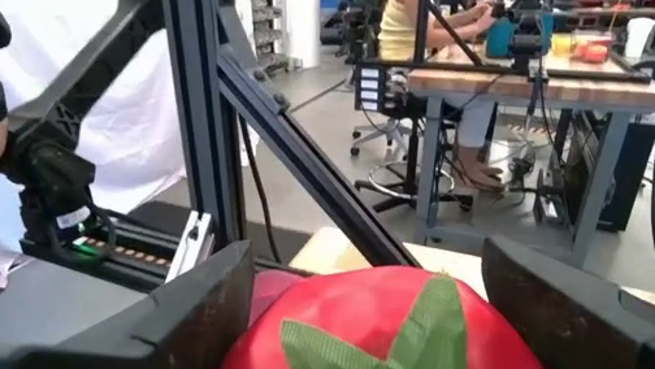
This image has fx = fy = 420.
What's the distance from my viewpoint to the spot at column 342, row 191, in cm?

28.9 centimeters

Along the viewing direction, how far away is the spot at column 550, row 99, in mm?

1359 millimeters

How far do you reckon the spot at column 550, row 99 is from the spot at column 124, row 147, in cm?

197.7 centimeters

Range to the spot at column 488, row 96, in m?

1.457 meters

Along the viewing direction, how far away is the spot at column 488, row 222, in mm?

1910 millimeters

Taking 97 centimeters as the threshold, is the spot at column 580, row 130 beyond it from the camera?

yes

